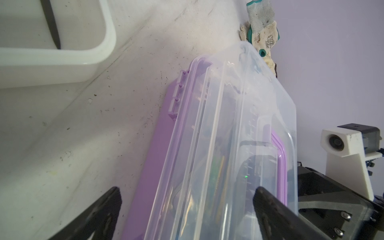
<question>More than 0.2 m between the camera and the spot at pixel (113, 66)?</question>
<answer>No</answer>
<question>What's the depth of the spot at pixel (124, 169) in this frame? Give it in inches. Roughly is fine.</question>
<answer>About 6 in</answer>
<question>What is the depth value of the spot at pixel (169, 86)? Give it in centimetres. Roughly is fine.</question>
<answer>About 21 cm</answer>
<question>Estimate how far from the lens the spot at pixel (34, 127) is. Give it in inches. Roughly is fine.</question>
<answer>About 5 in</answer>
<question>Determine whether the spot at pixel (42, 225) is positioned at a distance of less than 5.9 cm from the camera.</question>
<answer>No</answer>
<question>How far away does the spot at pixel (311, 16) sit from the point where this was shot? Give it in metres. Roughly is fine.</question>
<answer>About 0.42 m</answer>
